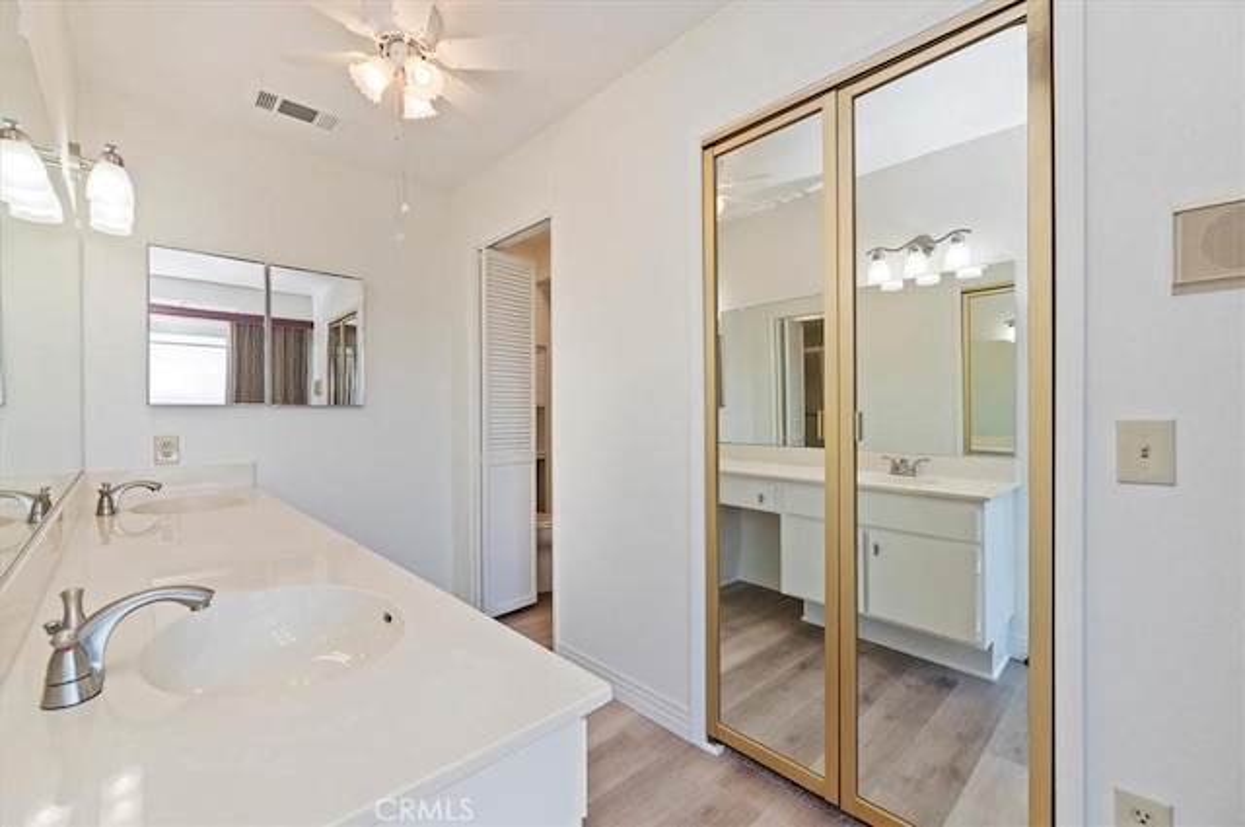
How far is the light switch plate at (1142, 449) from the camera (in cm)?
103.0
